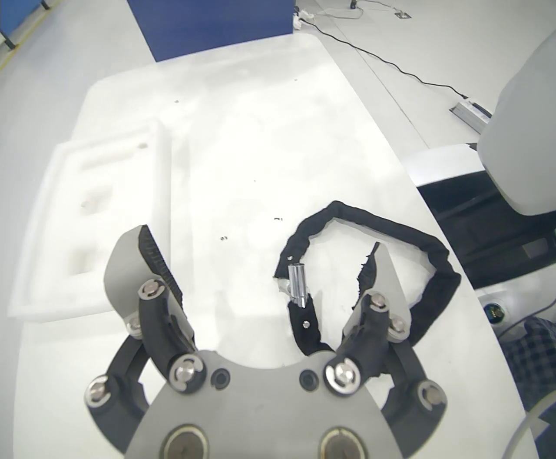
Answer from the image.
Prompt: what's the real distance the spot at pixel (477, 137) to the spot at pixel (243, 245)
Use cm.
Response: 156.8

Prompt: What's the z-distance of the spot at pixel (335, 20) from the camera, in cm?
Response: 168.3

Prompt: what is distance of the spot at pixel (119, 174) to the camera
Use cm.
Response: 31.7

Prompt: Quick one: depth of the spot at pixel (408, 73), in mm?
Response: 1343

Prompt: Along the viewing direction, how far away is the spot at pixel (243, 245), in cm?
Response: 28.4

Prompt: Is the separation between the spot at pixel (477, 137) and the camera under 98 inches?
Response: Yes.

